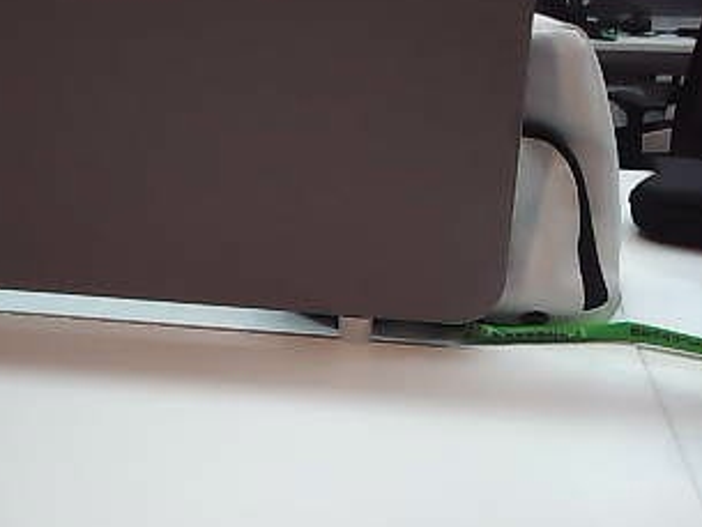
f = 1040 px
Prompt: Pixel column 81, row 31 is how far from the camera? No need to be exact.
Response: The depth is 27 in.

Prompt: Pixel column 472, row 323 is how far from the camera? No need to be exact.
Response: The depth is 29 in.

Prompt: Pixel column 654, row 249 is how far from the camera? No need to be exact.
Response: The depth is 40 in.

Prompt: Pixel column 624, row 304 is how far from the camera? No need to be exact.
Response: The depth is 33 in.

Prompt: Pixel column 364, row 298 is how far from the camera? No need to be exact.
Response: The depth is 28 in.

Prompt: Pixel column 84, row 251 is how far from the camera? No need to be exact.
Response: The depth is 29 in.

